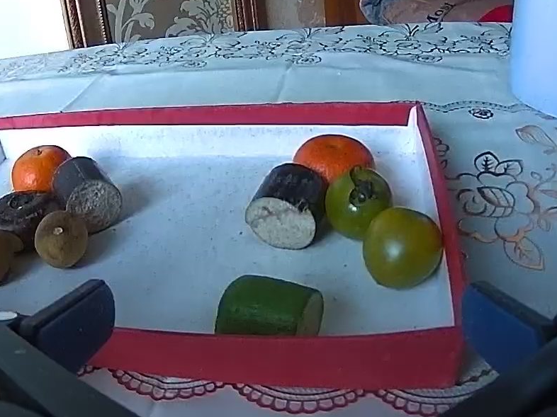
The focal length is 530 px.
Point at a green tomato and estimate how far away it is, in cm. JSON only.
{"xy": [403, 239], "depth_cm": 21.0}
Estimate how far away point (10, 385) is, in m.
0.066
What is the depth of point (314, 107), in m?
0.328
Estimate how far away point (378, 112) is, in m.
0.322
